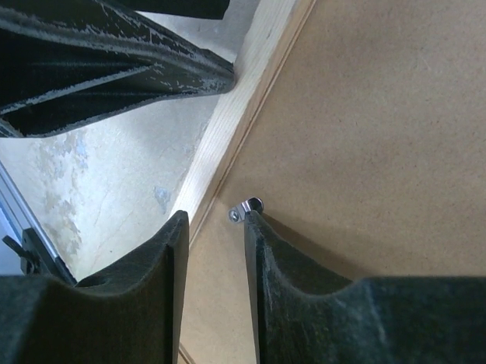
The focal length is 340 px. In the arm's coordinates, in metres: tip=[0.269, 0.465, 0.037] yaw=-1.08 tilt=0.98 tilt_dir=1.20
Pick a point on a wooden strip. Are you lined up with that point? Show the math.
Wooden strip: at (260, 66)
Where the gripper would land, going straight down: (236, 211)
Error right in the image ~ 0.016 m
Error up in the image ~ 0.064 m
Image right, in the arm's axes = (cos(yaw), sin(yaw)) = (cos(-1.08), sin(-1.08)) = (0.471, -0.882)
Image up, in the arm's axes = (-sin(yaw), cos(yaw)) = (0.882, 0.471)
Move = error right * image right + error up * image up = 0.016 * (0.471, -0.882) + 0.064 * (0.882, 0.471) = (0.064, 0.016) m
Target = tip + move = (0.269, 0.465) + (0.064, 0.016) = (0.333, 0.481) m
Length of the move = sqrt(0.064**2 + 0.016**2) = 0.066 m
Lined up (within 0.02 m)? 0.066 >= 0.02, so no
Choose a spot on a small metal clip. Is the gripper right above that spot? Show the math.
Small metal clip: at (251, 204)
Where the gripper would land, going straight down: (236, 211)
Error right in the image ~ 0.009 m
Error up in the image ~ 0.006 m
Image right, in the arm's axes = (cos(yaw), sin(yaw)) = (cos(-1.08), sin(-1.08)) = (0.471, -0.882)
Image up, in the arm's axes = (-sin(yaw), cos(yaw)) = (0.882, 0.471)
Move = error right * image right + error up * image up = 0.009 * (0.471, -0.882) + 0.006 * (0.882, 0.471) = (0.010, -0.005) m
Target = tip + move = (0.269, 0.465) + (0.010, -0.005) = (0.279, 0.460) m
Length of the move = sqrt(0.010**2 + (-0.005)**2) = 0.011 m
Lined up (within 0.02 m)? 0.011 < 0.02, so yes
